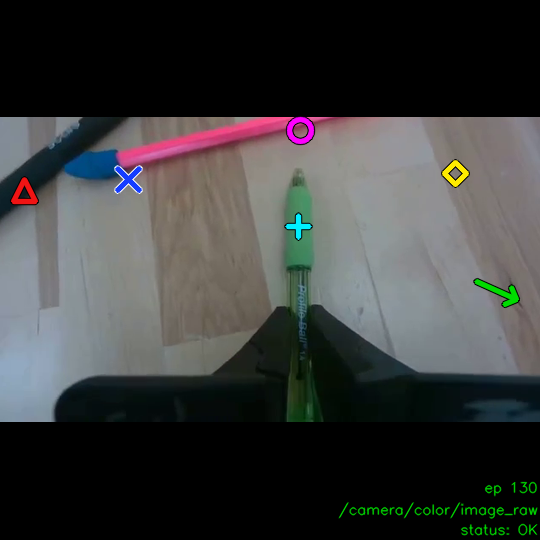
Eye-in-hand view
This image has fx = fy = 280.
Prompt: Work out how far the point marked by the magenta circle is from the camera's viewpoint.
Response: 4.2 inches, roughly.

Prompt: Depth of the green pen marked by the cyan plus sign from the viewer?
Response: I'd estimate 3.6 inches.

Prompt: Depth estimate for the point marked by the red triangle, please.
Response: It's roughly 4.1 inches from the lens.

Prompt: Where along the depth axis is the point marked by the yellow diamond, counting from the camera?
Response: I'd estimate 4.0 inches.

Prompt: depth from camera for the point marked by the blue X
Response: The camera is 4.1 inches from the point marked by the blue X.

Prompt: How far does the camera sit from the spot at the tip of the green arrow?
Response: The depth is 3.6 inches.

